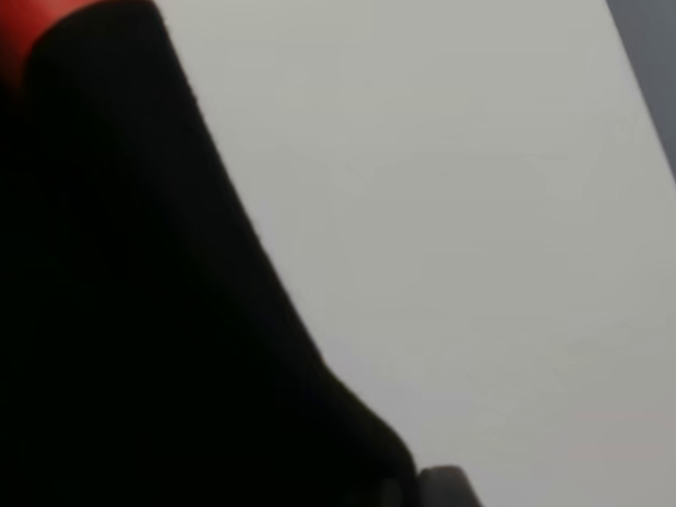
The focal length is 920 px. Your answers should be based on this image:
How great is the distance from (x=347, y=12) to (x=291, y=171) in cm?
8.7

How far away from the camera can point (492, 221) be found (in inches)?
19.72

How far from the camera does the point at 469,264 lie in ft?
1.619

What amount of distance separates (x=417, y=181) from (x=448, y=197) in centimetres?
2.0

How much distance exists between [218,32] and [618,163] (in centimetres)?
25.4

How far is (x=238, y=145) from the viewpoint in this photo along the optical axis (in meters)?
0.438

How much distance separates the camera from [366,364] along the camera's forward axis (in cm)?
46.4

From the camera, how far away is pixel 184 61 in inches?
16.88

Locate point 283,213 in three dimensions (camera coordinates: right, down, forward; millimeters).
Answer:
(-26, -19, 447)

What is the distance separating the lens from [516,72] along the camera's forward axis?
0.512 meters

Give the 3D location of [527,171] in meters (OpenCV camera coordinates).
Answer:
(0.106, -0.046, 0.514)

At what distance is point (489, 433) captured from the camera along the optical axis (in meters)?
0.497

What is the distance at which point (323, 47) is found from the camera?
46.0cm

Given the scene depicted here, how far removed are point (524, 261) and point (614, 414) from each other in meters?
0.111

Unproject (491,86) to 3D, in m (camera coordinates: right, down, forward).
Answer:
(0.083, -0.091, 0.504)

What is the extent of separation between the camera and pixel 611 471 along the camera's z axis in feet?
1.759

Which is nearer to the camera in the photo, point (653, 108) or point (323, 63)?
point (323, 63)

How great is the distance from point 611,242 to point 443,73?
14.7cm

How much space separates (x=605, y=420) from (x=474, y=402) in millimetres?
94
